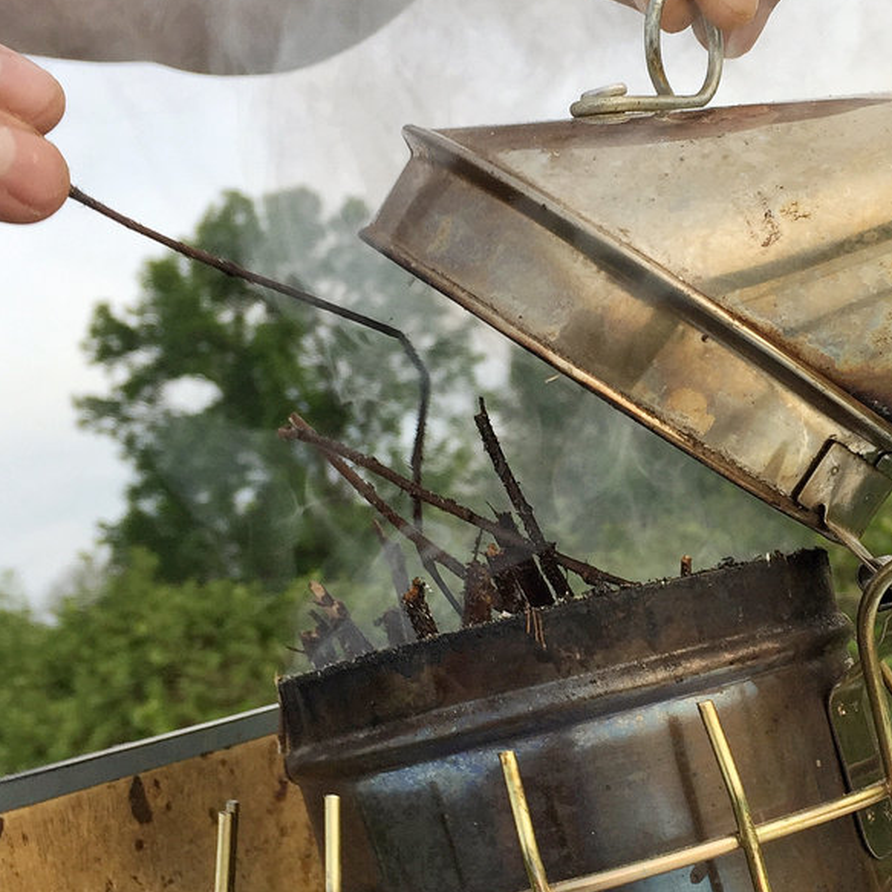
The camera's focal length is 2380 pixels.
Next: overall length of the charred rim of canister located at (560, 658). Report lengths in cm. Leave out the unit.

9.9

